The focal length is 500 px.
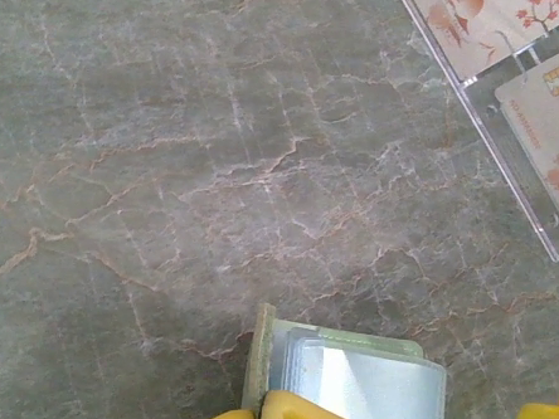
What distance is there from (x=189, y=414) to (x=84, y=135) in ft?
0.353

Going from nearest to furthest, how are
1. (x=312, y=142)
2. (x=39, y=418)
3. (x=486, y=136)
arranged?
1. (x=39, y=418)
2. (x=312, y=142)
3. (x=486, y=136)

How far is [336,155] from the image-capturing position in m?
0.214

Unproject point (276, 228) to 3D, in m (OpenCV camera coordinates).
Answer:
(-0.001, 0.008, 0.198)

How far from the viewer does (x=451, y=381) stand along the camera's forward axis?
215mm

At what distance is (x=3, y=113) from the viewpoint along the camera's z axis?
0.168 metres

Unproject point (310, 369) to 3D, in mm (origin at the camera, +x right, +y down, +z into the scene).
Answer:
(9, 49, 151)

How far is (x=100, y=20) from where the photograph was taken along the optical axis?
0.187m

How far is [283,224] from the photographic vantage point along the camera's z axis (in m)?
0.199

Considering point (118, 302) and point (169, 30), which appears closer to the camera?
point (118, 302)

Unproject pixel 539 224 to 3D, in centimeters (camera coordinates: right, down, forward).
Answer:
(12.8, 0.8, 25.0)

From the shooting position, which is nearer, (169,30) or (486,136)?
(169,30)

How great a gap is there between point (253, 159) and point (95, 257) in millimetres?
72

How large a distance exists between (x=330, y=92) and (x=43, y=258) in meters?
0.134

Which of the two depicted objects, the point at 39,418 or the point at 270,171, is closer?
the point at 39,418

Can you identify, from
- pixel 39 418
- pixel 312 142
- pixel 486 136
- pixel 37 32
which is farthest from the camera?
pixel 486 136

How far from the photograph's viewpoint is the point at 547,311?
24.3 cm

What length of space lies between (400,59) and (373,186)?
0.064 m

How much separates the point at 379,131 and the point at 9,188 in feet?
0.497

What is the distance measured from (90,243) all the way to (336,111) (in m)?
0.116

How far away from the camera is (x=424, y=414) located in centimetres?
17.5

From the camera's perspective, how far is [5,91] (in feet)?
0.556

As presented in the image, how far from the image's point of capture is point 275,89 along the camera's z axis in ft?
0.686
